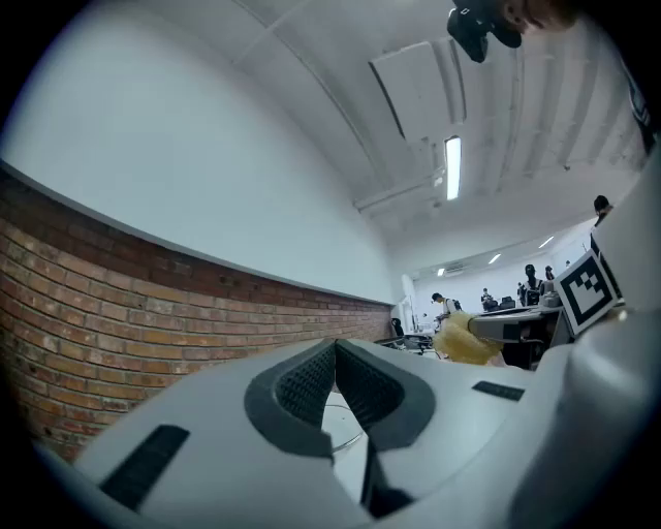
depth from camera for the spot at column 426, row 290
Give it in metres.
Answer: 5.750 m
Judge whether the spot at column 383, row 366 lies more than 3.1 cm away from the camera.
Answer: yes
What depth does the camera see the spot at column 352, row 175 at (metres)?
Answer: 2.100 m
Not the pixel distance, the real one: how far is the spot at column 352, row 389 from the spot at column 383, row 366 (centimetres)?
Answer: 3.2 cm
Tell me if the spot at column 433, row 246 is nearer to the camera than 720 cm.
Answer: yes
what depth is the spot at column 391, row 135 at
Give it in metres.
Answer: 1.637 m
